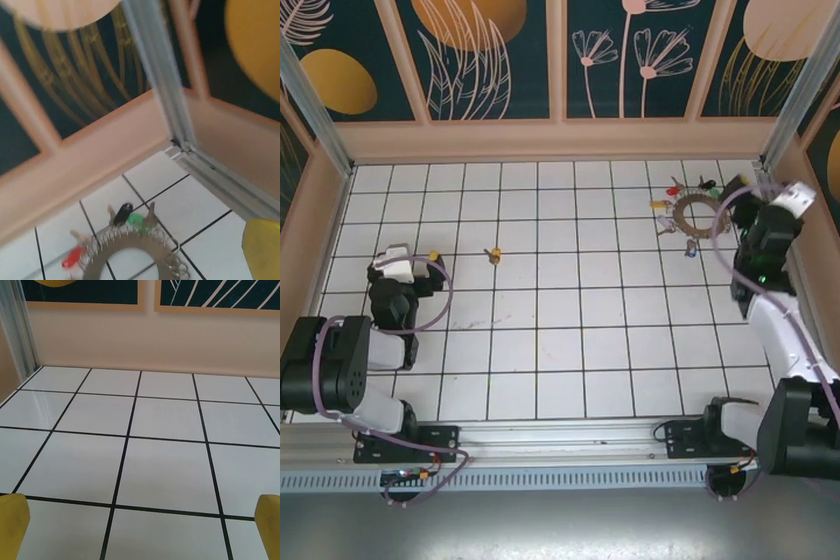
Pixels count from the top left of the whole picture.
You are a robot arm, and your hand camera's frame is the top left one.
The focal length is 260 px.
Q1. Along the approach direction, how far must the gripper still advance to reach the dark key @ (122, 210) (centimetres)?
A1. 27.7 centimetres

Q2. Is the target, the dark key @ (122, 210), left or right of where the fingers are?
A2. Right

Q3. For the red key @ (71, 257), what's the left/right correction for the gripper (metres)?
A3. Left by 0.063 metres

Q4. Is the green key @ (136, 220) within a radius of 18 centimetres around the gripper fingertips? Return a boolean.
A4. False

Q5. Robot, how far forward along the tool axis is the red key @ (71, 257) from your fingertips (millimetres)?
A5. 215 millimetres

